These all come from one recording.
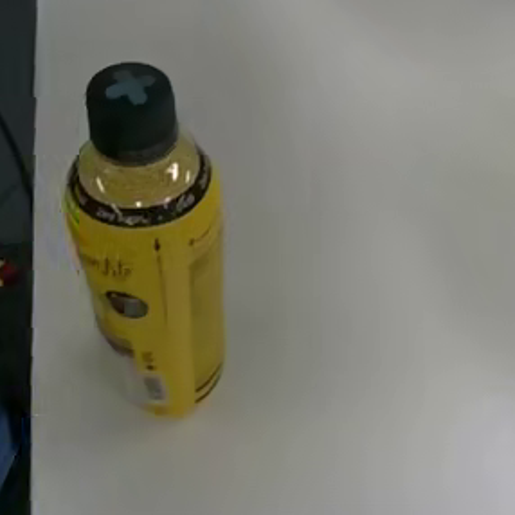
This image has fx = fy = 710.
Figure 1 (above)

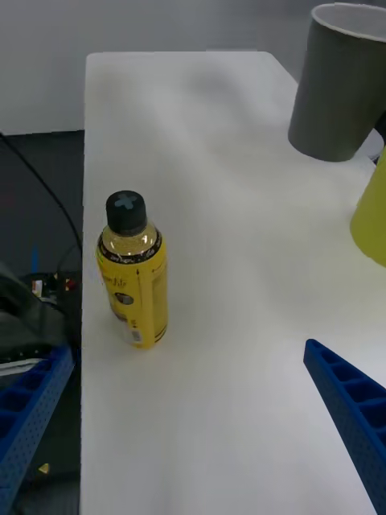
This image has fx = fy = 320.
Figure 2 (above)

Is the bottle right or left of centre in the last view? left
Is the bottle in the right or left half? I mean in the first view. left
